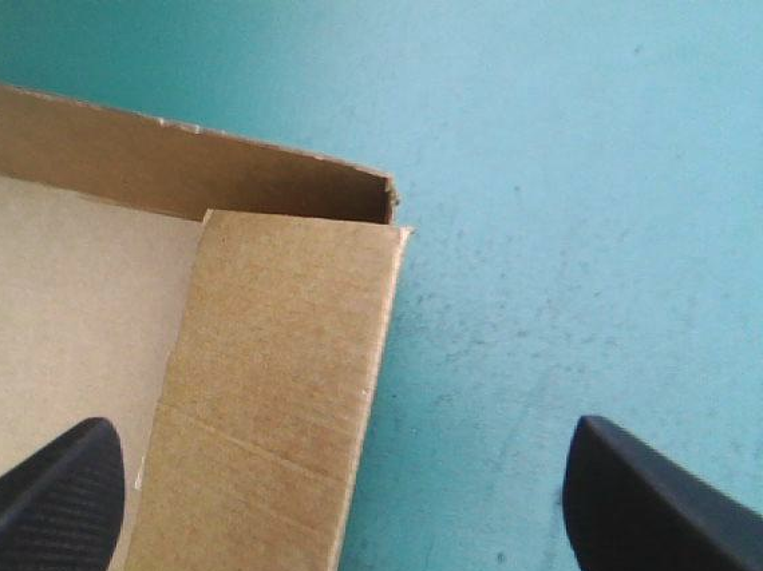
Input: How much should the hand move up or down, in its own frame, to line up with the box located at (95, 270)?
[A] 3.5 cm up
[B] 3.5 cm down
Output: B
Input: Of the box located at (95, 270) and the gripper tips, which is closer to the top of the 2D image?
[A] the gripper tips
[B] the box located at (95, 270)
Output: B
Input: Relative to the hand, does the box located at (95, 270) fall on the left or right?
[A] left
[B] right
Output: A
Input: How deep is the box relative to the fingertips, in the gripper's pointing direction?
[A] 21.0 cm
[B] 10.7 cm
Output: A
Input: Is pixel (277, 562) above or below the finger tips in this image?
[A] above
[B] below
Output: B
